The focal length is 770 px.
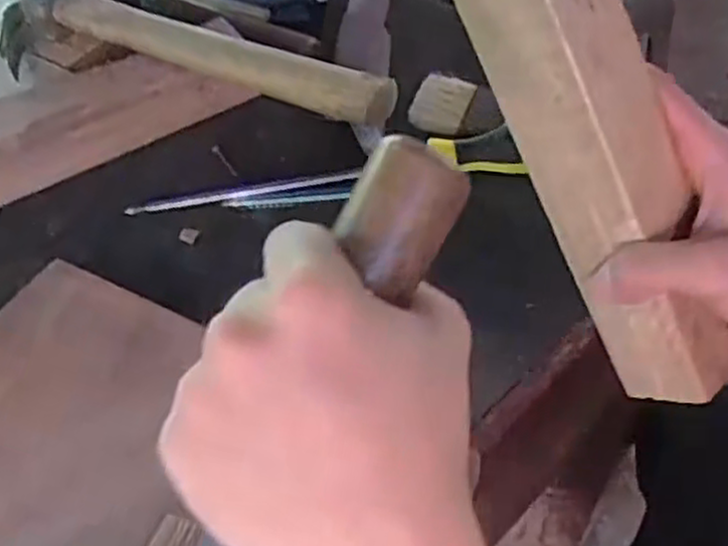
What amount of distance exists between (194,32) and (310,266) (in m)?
0.324

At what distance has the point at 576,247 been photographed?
339 mm

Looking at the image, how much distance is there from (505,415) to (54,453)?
216 mm

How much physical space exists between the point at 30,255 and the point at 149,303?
0.328 feet

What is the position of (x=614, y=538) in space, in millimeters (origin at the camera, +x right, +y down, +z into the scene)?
(346, 365, 1038)

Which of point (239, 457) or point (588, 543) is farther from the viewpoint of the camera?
point (588, 543)

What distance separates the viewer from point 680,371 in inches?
12.97

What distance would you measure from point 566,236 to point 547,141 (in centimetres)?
4.5

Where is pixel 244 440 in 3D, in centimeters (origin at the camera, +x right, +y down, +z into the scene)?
(-3.1, 4.4, 20.5)

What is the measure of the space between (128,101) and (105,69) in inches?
1.38

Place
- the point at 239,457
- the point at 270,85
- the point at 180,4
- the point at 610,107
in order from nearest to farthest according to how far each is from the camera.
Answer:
the point at 239,457 → the point at 610,107 → the point at 270,85 → the point at 180,4

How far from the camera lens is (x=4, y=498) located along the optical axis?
0.346m

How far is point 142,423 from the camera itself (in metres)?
0.364

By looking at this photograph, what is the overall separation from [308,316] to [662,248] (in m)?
0.174

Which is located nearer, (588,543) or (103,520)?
(103,520)

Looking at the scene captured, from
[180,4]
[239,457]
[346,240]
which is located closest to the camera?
[239,457]

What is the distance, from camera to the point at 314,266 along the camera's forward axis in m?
0.211

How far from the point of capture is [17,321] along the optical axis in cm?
40.5

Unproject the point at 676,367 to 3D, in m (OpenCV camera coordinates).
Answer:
(0.137, 0.041, 0.329)

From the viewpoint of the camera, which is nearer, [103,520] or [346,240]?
[346,240]

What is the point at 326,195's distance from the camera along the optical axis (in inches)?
18.91

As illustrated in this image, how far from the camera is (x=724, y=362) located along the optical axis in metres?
0.335

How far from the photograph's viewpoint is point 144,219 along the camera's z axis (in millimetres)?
472
